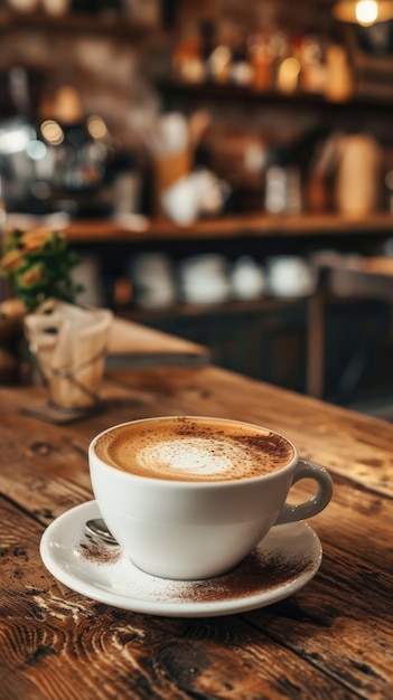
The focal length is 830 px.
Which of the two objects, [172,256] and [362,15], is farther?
[172,256]

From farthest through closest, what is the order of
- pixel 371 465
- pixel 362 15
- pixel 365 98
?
1. pixel 365 98
2. pixel 362 15
3. pixel 371 465

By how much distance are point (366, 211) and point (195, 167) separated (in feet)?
3.41

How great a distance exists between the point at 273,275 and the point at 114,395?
9.64ft

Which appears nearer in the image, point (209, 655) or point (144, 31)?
point (209, 655)

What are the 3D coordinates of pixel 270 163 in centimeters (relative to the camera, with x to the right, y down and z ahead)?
(40, -100, 445)

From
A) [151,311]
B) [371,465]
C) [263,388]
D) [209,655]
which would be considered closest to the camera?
[209,655]

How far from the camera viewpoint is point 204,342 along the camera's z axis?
3811 millimetres

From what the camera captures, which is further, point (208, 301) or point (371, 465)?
point (208, 301)

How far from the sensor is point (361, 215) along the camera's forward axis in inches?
177

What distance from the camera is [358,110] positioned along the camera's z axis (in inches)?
192

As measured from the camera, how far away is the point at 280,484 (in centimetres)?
61

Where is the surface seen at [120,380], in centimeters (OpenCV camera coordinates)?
(-13, 5, 137)

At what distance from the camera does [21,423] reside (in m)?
1.12

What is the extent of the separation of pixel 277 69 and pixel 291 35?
48 cm

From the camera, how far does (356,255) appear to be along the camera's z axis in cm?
458

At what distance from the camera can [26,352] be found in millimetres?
1407

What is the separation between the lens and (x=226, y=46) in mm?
4172

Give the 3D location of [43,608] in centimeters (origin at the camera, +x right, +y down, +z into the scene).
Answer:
(-12, 20, 62)

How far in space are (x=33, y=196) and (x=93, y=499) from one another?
107 inches

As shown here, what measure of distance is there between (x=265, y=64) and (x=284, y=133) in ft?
1.70

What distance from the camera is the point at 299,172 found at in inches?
174

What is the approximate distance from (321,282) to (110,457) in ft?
8.66
